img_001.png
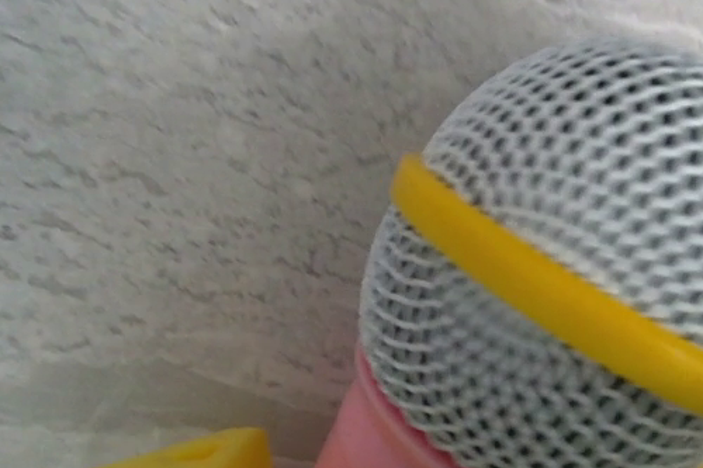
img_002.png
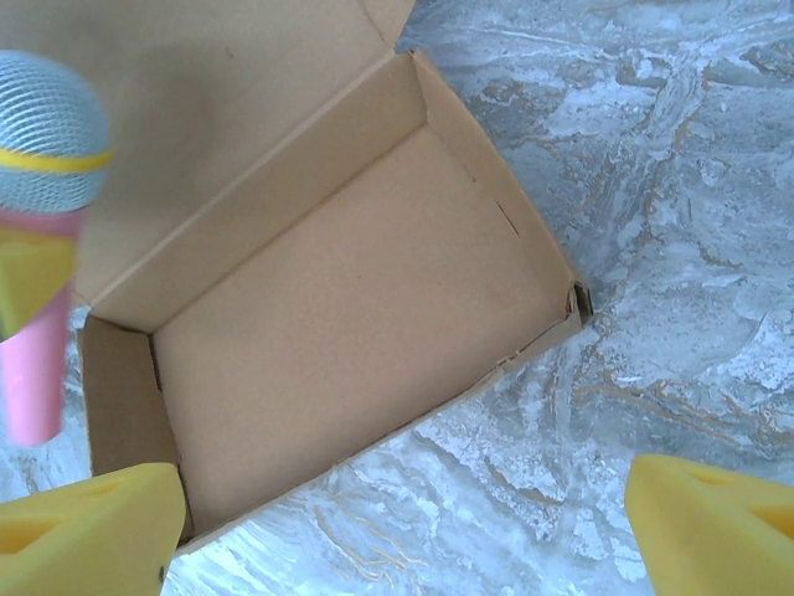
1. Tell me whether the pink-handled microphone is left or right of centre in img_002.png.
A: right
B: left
B: left
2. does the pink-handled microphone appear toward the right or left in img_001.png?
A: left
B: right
B: right
